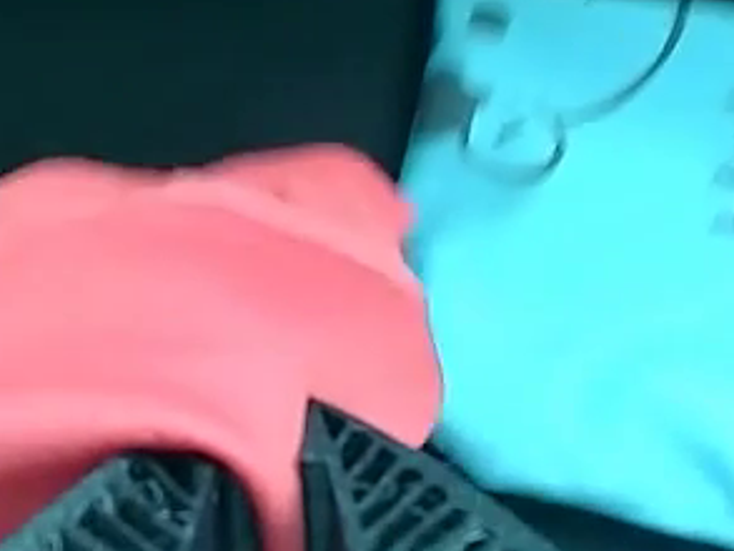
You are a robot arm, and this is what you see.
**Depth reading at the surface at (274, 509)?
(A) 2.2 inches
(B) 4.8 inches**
B

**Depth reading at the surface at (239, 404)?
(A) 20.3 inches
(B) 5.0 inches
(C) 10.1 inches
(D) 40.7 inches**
B

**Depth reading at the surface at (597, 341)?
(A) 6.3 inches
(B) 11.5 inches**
B

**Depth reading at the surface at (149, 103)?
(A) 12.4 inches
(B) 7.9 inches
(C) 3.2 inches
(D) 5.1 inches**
A

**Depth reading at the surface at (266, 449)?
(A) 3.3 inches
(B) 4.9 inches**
B

